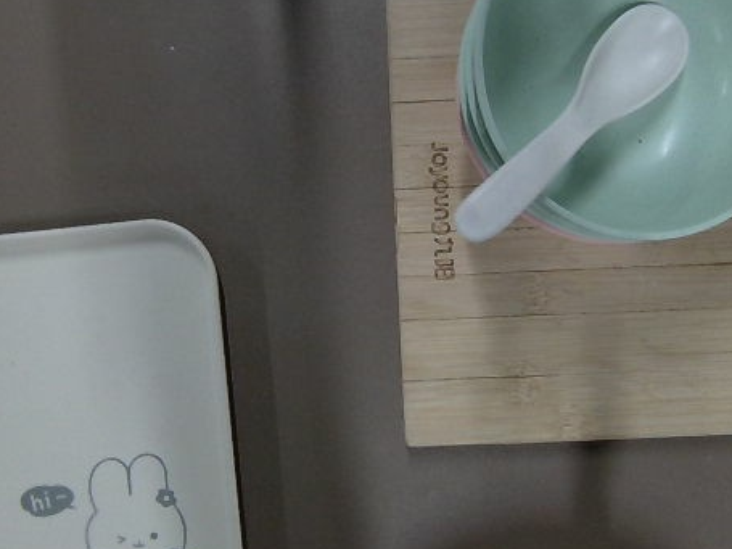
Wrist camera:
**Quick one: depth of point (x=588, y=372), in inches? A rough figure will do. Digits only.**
15

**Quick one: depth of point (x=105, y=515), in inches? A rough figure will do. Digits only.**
16

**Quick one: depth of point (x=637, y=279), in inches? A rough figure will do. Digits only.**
15

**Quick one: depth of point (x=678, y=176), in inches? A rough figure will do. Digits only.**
12

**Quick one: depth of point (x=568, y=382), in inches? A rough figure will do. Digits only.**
15

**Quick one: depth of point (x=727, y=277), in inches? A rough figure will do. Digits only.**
14

